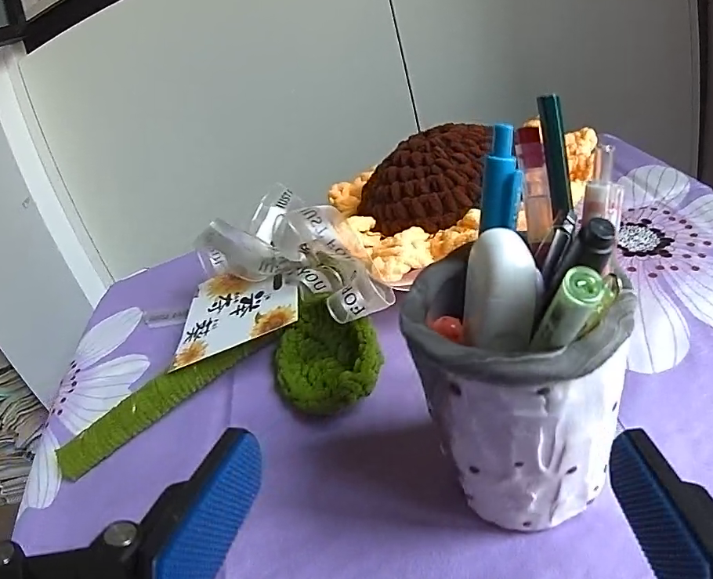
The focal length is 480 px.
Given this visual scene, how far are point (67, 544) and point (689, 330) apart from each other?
1.258 ft

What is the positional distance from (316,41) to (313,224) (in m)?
0.420

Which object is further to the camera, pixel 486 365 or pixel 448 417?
pixel 448 417

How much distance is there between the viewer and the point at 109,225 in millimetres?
655

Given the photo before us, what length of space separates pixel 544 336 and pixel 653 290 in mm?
190

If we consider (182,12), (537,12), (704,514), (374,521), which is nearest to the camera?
(704,514)

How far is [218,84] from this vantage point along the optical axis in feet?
1.896

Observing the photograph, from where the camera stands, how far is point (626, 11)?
0.575 meters

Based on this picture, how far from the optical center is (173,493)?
8.9cm

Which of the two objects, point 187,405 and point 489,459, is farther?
point 187,405

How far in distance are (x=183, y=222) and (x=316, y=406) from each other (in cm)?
51.5

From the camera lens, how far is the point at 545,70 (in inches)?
24.58

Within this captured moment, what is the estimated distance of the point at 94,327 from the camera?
0.424 meters

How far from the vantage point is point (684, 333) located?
0.218m

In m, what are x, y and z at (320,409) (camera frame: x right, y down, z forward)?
(-0.020, 0.061, 0.243)

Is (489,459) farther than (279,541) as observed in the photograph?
No

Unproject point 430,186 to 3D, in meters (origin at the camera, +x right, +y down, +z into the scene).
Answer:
(0.044, -0.062, 0.284)

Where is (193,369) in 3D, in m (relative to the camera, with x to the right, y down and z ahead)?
(-0.101, 0.048, 0.282)

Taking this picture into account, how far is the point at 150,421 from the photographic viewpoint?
0.280 m

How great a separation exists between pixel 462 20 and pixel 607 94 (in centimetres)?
27.6

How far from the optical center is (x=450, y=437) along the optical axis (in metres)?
0.154

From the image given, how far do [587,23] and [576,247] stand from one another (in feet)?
2.239

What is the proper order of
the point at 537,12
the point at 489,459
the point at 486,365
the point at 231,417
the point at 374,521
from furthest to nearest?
the point at 537,12
the point at 231,417
the point at 374,521
the point at 489,459
the point at 486,365
